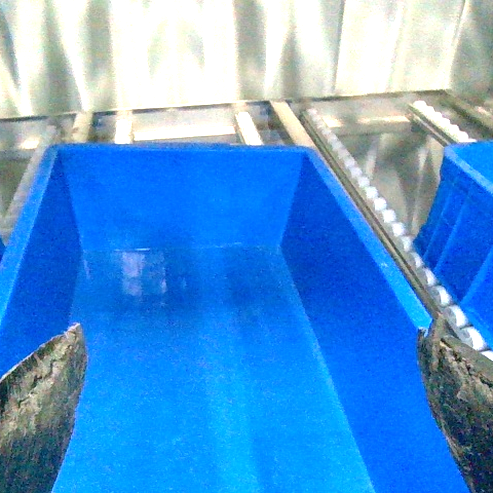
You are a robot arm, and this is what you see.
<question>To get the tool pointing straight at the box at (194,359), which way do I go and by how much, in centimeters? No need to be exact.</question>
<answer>left by 3 cm; down by 29 cm</answer>
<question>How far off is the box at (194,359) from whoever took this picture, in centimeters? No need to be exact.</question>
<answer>about 49 cm</answer>
